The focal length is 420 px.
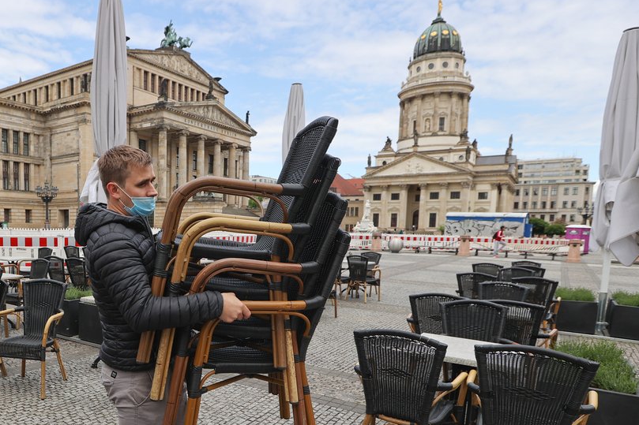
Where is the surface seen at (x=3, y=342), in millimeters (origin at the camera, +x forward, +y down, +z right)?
(4493, 1481, -3593)

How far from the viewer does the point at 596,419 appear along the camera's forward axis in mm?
3571

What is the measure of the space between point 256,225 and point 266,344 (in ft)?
1.83

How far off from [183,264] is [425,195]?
7591cm

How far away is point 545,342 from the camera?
5104 mm

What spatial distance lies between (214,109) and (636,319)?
51.9m

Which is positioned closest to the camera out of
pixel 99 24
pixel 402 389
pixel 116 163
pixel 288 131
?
pixel 116 163

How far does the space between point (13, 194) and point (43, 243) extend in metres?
39.9

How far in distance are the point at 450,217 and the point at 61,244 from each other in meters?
39.0

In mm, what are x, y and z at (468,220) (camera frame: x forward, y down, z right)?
(43818, 864, 15323)

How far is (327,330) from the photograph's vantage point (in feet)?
25.1

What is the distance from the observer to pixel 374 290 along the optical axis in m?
12.3

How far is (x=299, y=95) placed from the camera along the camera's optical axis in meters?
11.0

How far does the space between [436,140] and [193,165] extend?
45.5m

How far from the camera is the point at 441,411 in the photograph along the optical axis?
11.3 feet

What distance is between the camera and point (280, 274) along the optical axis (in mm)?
1423

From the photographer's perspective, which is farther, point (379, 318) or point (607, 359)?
point (379, 318)

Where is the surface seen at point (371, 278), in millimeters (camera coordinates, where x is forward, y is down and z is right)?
(10862, 1736, 1343)

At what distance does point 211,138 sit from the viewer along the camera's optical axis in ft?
176

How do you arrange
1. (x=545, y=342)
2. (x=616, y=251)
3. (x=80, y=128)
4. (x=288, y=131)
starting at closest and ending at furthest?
(x=616, y=251) → (x=545, y=342) → (x=288, y=131) → (x=80, y=128)

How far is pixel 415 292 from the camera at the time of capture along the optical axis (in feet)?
40.0

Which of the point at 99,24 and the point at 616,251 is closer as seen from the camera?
the point at 616,251
